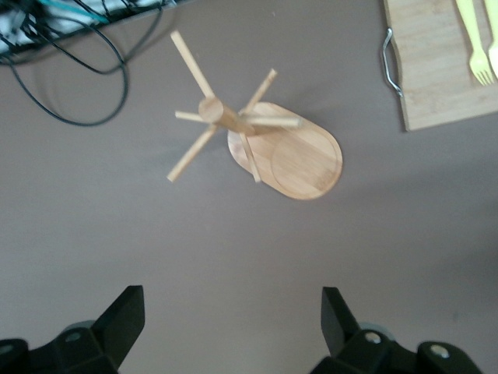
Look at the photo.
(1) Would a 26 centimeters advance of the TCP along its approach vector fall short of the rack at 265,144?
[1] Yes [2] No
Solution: [1]
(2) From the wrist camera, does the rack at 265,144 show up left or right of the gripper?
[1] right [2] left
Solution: [1]
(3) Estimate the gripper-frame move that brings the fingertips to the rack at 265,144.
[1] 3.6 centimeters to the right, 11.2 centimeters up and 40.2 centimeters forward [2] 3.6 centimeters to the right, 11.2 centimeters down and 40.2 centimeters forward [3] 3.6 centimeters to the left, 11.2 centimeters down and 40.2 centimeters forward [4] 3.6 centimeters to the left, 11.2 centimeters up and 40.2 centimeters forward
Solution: [1]
